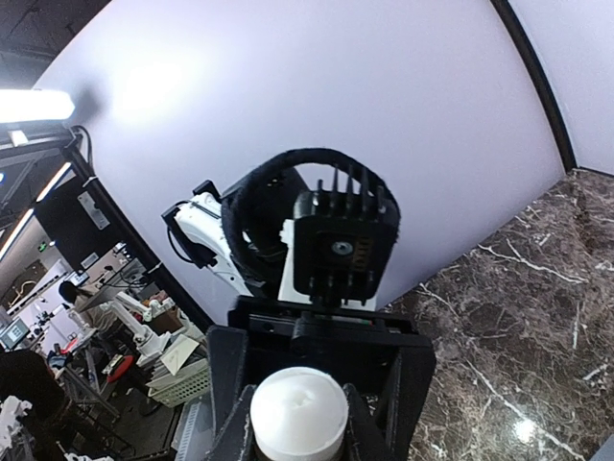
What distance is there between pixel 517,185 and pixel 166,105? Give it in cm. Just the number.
81.9
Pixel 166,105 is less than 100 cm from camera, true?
Yes
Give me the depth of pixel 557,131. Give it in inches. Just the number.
24.5
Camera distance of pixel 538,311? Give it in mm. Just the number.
422
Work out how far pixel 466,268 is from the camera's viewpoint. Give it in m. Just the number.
0.631
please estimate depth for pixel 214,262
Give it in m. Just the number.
0.506
